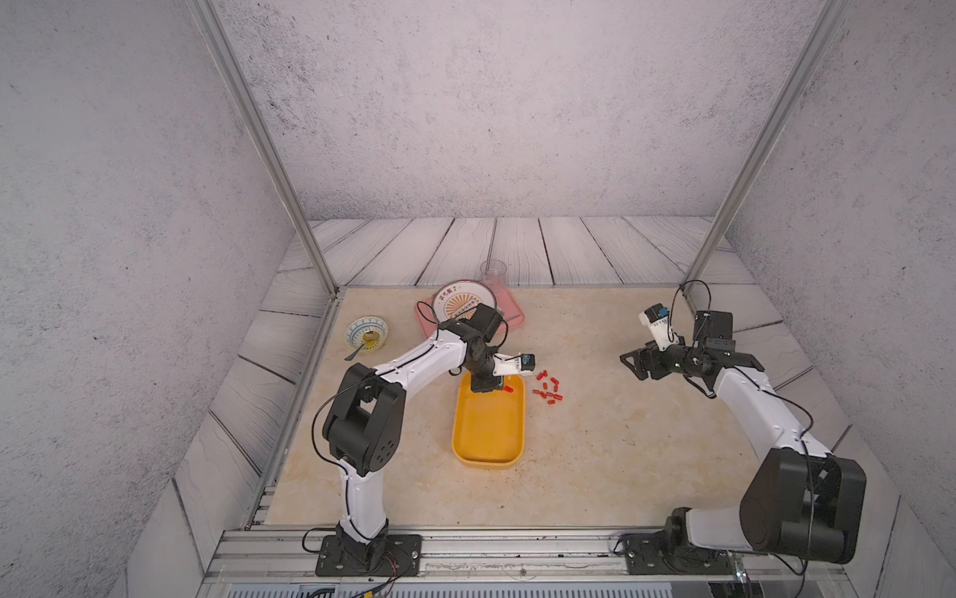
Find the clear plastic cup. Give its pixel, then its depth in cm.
(493, 271), 122.3 cm
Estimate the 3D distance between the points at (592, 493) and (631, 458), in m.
0.130
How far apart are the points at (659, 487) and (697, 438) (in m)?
0.166
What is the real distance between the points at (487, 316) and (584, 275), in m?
0.596
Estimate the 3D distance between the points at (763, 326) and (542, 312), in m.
0.572
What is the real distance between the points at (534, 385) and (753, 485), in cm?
57.7
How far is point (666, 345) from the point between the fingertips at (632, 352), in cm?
10.4
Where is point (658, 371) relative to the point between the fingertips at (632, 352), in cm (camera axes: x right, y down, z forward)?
1.5, 2.9, -10.1
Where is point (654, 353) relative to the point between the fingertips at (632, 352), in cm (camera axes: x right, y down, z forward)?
0.2, -0.8, -10.8
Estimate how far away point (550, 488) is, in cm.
83.5
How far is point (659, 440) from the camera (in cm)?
90.5
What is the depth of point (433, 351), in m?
0.615
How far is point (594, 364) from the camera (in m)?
1.058
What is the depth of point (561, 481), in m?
0.846
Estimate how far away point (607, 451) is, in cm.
88.6
